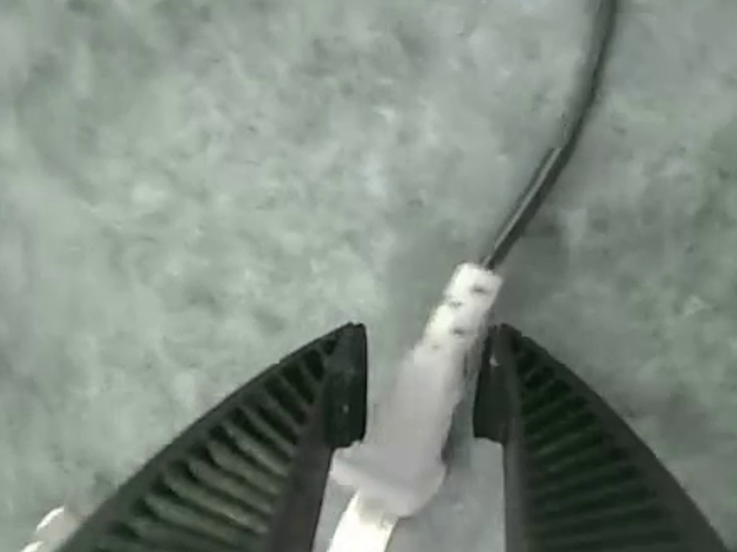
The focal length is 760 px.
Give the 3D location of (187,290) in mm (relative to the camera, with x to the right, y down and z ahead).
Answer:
(-33, 2, 143)

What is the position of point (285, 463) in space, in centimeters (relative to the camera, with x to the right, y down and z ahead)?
(-1.0, 2.3, 9.7)

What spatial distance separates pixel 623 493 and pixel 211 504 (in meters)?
0.047

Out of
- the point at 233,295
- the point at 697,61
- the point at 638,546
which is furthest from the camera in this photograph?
the point at 233,295

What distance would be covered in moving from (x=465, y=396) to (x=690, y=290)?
0.140 feet

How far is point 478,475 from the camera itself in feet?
0.446

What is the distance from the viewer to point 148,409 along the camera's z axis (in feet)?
0.485

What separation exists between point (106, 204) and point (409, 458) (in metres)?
0.073

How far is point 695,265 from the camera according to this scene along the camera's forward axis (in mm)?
123

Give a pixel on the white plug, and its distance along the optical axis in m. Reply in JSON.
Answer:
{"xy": [424, 387], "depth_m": 0.124}

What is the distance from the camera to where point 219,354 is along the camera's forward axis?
0.144 meters

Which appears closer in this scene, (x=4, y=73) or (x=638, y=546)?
(x=638, y=546)

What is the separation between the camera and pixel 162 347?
0.478 ft

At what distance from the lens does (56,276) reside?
0.487 feet

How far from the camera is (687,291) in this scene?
123 mm

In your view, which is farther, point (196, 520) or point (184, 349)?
point (184, 349)

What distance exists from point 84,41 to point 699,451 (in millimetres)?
130

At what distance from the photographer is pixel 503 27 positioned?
0.408ft
